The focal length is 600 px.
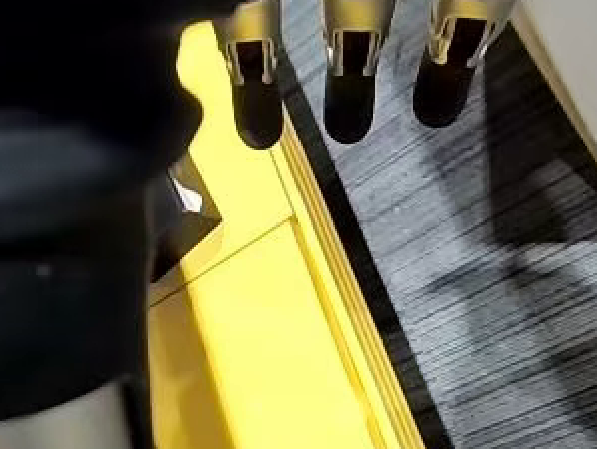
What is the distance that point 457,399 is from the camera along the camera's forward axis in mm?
606

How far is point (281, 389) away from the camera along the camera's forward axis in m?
0.47

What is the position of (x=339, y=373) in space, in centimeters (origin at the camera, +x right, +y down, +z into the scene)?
(2.8, 10.9, 43.8)

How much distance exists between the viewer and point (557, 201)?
0.57 m

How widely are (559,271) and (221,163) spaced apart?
32.8 centimetres

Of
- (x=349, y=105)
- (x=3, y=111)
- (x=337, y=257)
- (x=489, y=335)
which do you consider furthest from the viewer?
(x=489, y=335)

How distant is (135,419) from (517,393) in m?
0.57

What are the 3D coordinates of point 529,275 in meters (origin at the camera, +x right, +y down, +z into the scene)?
(0.220, 0.049, 0.577)

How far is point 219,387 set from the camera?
1.621 ft

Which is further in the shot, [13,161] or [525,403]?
[525,403]

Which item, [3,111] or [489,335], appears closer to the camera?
[3,111]

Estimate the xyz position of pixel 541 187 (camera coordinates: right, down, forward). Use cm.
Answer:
(23.2, -3.6, 57.8)

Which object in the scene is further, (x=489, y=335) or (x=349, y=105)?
(x=489, y=335)

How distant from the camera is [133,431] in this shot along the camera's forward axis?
2.80 inches

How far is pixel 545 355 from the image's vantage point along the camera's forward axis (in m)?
0.56

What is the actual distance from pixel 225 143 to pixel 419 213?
0.778 ft

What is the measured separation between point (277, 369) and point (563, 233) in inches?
11.77

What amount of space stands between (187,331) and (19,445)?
46.6 cm

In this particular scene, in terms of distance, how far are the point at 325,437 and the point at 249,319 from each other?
0.360 feet

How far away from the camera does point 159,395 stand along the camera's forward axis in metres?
0.53

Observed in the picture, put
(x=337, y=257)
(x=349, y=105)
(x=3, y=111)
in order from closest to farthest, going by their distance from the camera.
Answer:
(x=3, y=111)
(x=349, y=105)
(x=337, y=257)

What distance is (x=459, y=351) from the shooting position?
1.994 ft

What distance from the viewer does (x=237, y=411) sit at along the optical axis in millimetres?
483
